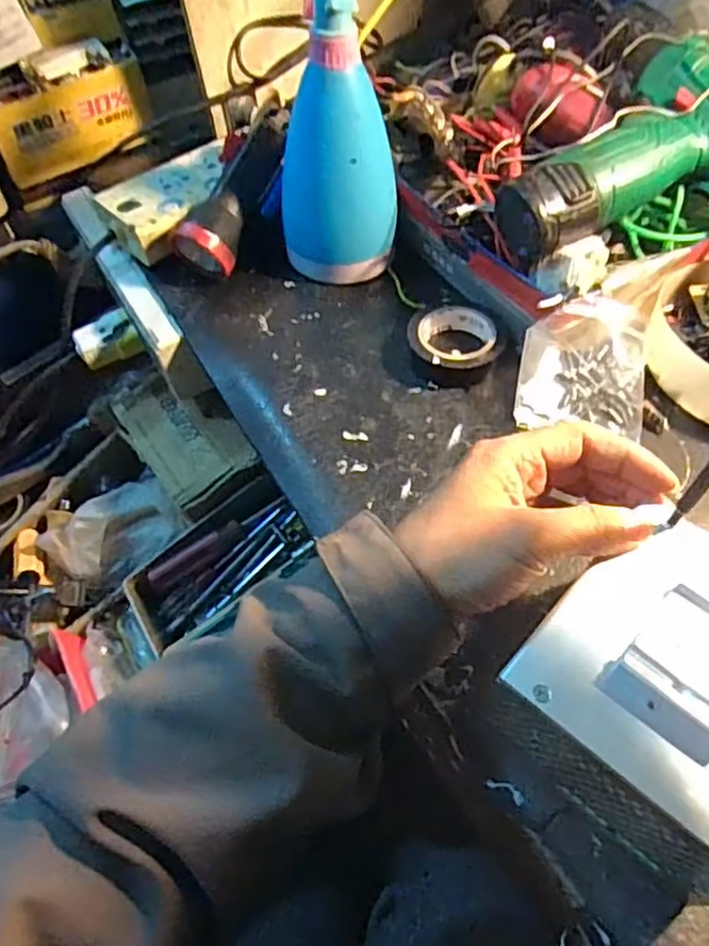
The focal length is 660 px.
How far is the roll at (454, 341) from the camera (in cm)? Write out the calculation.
Opposite edges: (407, 343), (502, 343)
True size ≈ 6.2 cm
Size in pixels = 502 − 407 = 95 px
Distance = focal length × true size ÷ size in pixels = 660 × 6.2 ÷ 95 = 43.1 cm
